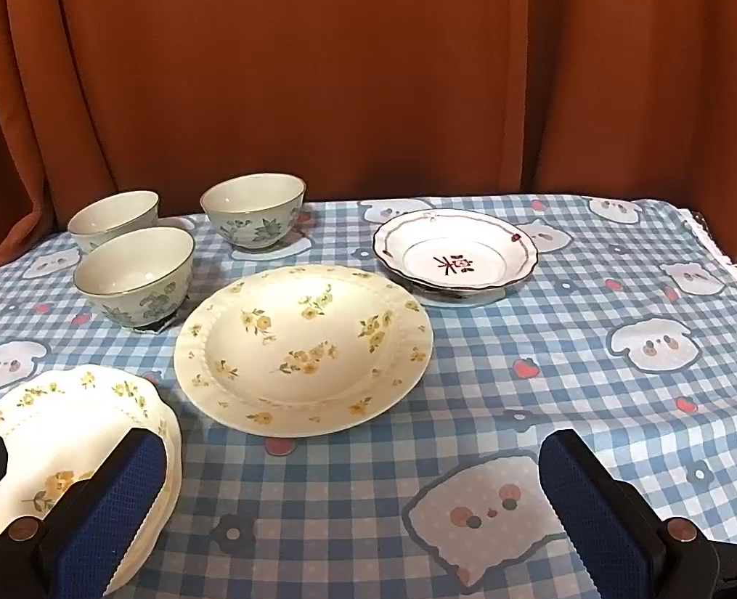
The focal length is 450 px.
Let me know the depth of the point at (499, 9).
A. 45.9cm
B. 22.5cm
A. 45.9cm
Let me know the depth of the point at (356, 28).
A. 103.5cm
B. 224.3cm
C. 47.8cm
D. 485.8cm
C. 47.8cm
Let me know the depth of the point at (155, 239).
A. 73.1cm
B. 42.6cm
B. 42.6cm
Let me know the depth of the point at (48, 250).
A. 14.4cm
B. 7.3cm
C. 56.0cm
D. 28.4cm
C. 56.0cm
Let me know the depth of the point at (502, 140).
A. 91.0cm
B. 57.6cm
B. 57.6cm
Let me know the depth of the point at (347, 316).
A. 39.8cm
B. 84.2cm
A. 39.8cm
